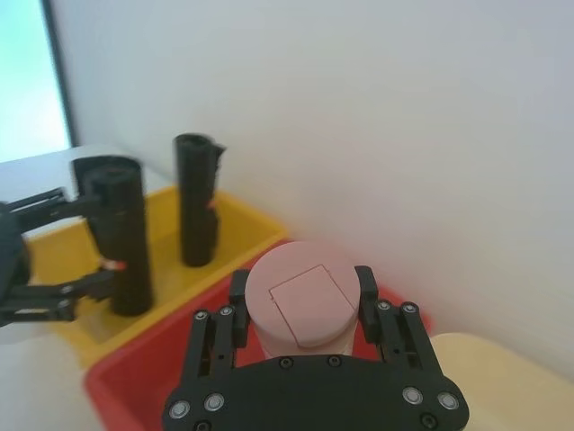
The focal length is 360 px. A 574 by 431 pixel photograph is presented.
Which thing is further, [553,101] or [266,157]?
[266,157]

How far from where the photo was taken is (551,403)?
272mm

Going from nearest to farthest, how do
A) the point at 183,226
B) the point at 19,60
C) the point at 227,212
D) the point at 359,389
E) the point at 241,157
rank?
1. the point at 359,389
2. the point at 183,226
3. the point at 227,212
4. the point at 241,157
5. the point at 19,60

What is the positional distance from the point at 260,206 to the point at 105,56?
1.465 ft

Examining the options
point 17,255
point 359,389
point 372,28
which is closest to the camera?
point 359,389

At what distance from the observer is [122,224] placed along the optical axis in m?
0.30

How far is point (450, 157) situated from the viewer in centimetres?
31.2

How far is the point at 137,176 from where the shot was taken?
299 mm

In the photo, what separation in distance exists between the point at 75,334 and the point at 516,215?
368 millimetres

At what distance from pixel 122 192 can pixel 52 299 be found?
103 mm

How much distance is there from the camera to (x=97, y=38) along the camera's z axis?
669mm

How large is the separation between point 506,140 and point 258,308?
0.808ft

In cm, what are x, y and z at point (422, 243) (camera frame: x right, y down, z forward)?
(13.7, 2.8, 35.7)

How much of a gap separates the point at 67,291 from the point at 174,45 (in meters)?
0.43

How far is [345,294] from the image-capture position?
0.496ft

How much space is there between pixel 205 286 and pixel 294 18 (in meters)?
0.30

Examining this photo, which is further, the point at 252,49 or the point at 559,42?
the point at 252,49

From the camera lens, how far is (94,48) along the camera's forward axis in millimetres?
690

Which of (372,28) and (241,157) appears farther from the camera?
(241,157)

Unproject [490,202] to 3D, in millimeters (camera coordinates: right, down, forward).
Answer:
(175, -11, 300)

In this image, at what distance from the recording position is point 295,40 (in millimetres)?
388

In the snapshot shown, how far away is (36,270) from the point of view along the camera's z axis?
0.37 meters

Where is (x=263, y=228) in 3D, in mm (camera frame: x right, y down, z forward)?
(-29, 16, 431)
